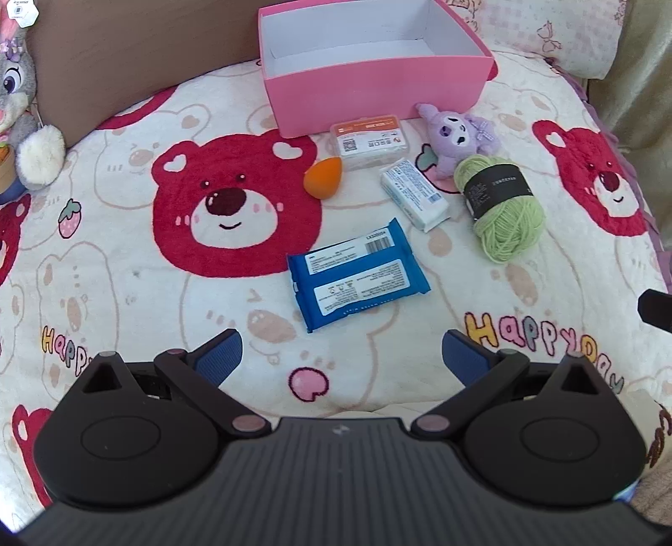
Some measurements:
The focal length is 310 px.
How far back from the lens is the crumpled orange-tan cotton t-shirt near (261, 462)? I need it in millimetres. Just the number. crumpled orange-tan cotton t-shirt not found
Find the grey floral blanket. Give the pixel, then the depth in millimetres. not in this picture
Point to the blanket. (126, 260)
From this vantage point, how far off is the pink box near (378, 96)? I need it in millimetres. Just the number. 343
